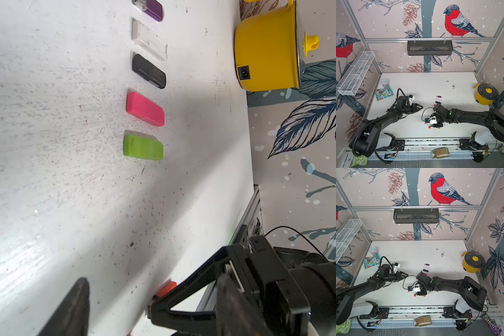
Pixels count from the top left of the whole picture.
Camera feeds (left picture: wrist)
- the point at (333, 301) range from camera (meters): 0.201
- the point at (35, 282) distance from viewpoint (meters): 0.150
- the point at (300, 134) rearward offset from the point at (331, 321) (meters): 0.480
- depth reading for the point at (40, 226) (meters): 0.152
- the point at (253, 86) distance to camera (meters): 0.578
